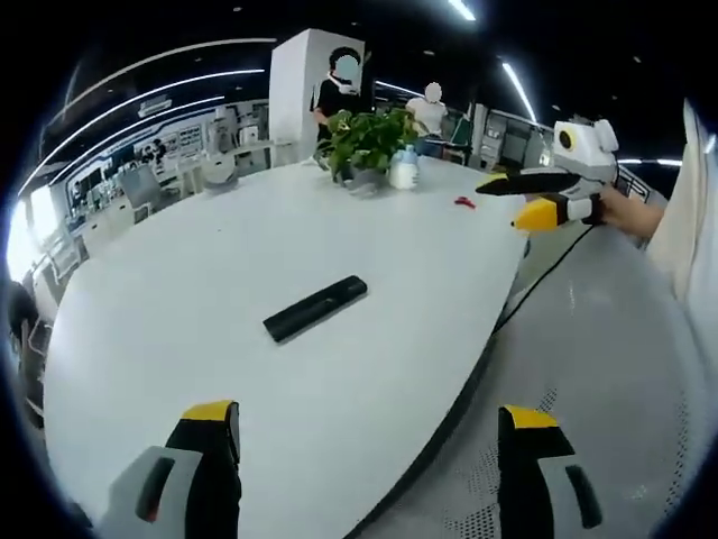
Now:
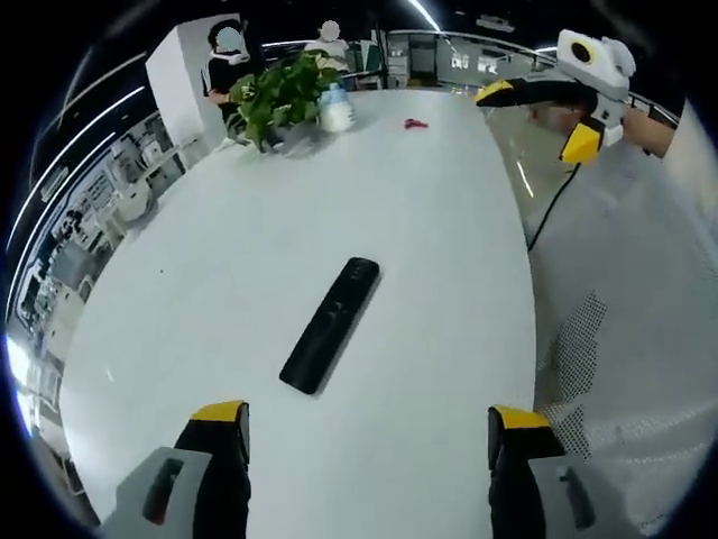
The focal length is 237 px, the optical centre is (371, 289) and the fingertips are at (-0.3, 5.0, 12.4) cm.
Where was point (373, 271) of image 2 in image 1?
[362, 289]
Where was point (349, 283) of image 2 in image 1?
[343, 289]
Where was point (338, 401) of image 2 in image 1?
[295, 354]
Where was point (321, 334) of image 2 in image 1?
[306, 309]
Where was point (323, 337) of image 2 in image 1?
[305, 311]
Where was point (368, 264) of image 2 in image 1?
[361, 284]
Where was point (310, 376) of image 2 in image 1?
[283, 332]
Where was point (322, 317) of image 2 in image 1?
[312, 300]
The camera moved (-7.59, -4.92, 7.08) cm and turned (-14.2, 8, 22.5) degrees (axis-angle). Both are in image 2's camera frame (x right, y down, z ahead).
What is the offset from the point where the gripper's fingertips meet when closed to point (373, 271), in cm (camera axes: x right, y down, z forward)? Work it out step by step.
Match in image 1: (362, 289)
Lens distortion: small
Without the rotation = (362, 289) rotated by (14.2, -8, -22.5) degrees = (317, 240)
Shift in x = 317 - 373 = -56 px
Pixels from centre = 317 - 371 = -54 px
Depth = (focal length * move right - pixels from centre * move ahead) / shift = (237 * (-7.59) - (-54) * 7.08) / (-56) = (-1798.83 - (-382.32)) / (-56) = -1416.51 / (-56) = 25.3 cm
Right of the camera = (x - centre x) * depth / focal length = (373 - 371) * 25.3 / 237 = 0.2 cm
Down from the camera = (y - centre y) * depth / focal length = (271 - 289) * 25.3 / 237 = -1.9 cm
From the fingertips = (right, down, depth) - fingertips = (0.2, -1.9, 25.3) - (-0.3, 5.0, 12.4) = (0.5, -6.9, 12.9) cm
Between the fingers? no
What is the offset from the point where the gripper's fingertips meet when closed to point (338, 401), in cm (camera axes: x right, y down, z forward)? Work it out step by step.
Match in image 1: (295, 354)
Lens distortion: small
Without the rotation = (295, 354) rotated by (14.2, -8, -22.5) degrees = (282, 327)
Shift in y = 327 - 401 = -74 px
Pixels from centre = 327 - 289 = 38 px
Depth = (focal length * move down - pixels from centre * move ahead) / shift = (237 * (-4.92) - 38 * 7.08) / (-74) = (-1166.04 - 269.04) / (-74) = -1435.08 / (-74) = 19.4 cm
Right of the camera ≈ -3.0 cm
Down from the camera ≈ 9.9 cm
From the fingertips = (right, down, depth) - fingertips = (-3.0, 9.9, 19.4) - (-0.3, 5.0, 12.4) = (-2.7, 4.9, 7.0) cm
Between the fingers? no
